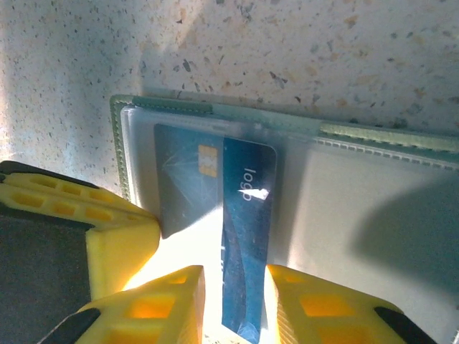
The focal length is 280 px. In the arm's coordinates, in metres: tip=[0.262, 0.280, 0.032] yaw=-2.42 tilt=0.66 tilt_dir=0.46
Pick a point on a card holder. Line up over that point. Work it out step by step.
Card holder: at (358, 201)
Going straight down, the gripper lands at: (255, 260)
Error right in the image ≈ 0.032 m
Error up in the image ≈ 0.030 m
Image right, in the arm's axes = (cos(yaw), sin(yaw)) = (cos(-2.42), sin(-2.42)) = (-0.751, -0.661)
Image up, in the arm's axes = (-sin(yaw), cos(yaw)) = (0.661, -0.751)
Move = error right · image right + error up · image up = 0.032 · (-0.751, -0.661) + 0.030 · (0.661, -0.751) = (-0.004, -0.044) m
Goal = tip + move = (0.262, 0.280) + (-0.004, -0.044) = (0.258, 0.236) m
Distance to move = √((-0.004)² + (-0.044)²) = 0.044 m
Lined up before the move (within 0.02 m)? 0.044 ≥ 0.02, so no
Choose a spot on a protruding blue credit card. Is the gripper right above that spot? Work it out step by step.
Protruding blue credit card: at (247, 216)
Going straight down, the gripper lands at: (255, 260)
Error right in the image ≈ -0.003 m
Error up in the image ≈ 0.018 m
Image right, in the arm's axes = (cos(yaw), sin(yaw)) = (cos(-2.42), sin(-2.42)) = (-0.751, -0.661)
Image up, in the arm's axes = (-sin(yaw), cos(yaw)) = (0.661, -0.751)
Move = error right · image right + error up · image up = -0.003 · (-0.751, -0.661) + 0.018 · (0.661, -0.751) = (0.014, -0.012) m
Goal = tip + move = (0.262, 0.280) + (0.014, -0.012) = (0.276, 0.268) m
Distance to move = √(0.014² + (-0.012)²) = 0.018 m
Lined up (within 0.02 m)? 0.018 < 0.02, so yes
